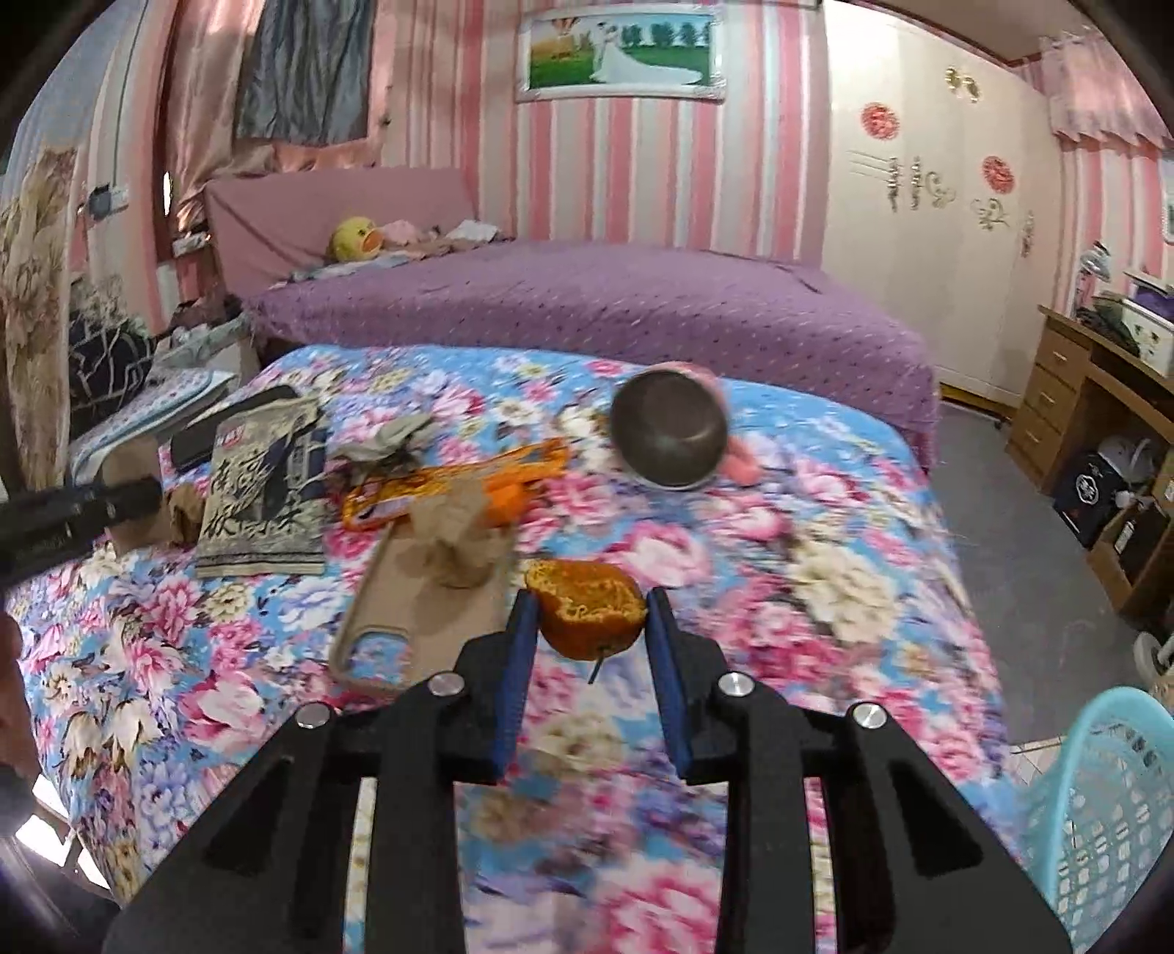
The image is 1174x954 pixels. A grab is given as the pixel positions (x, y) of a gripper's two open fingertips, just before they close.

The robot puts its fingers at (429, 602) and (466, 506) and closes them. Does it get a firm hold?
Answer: Yes

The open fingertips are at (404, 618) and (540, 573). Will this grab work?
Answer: No

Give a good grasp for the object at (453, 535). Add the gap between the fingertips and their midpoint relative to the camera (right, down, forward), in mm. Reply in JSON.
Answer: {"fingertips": [[402, 562], [514, 532]], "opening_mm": 59, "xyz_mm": [-64, 32, 216]}

